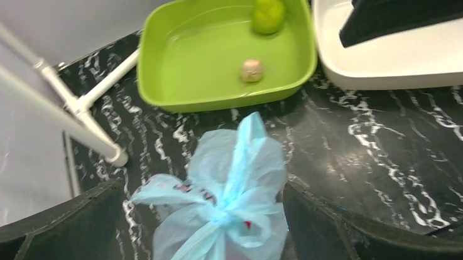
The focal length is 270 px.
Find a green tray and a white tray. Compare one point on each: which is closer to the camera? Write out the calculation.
Green tray: pixel (198, 39), depth ≈ 66.3 cm
White tray: pixel (421, 58), depth ≈ 52.1 cm
Comparison: 52.1 < 66.3
Answer: white tray
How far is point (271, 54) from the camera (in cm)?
60.1
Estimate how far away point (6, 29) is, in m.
0.614
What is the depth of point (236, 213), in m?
0.283
